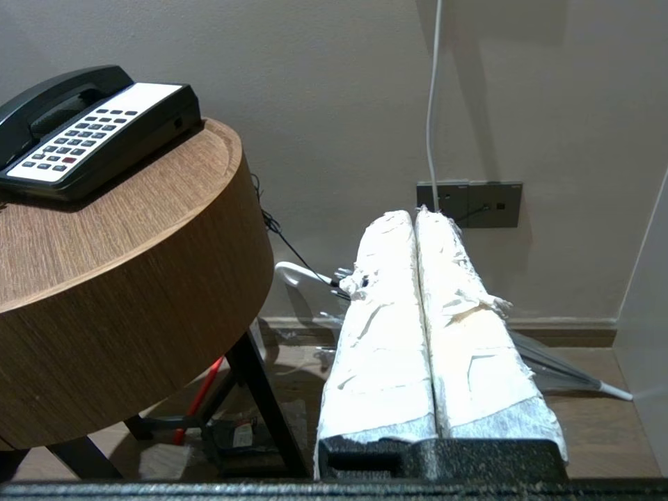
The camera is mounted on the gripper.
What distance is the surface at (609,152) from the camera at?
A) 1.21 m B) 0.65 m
B
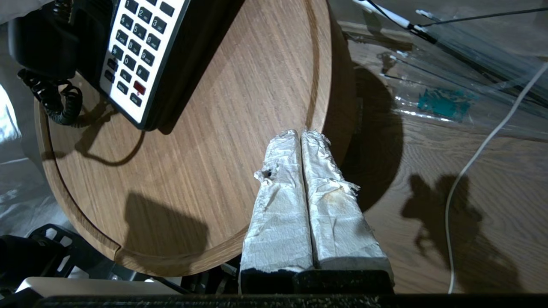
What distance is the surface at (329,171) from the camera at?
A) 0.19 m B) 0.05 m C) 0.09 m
C
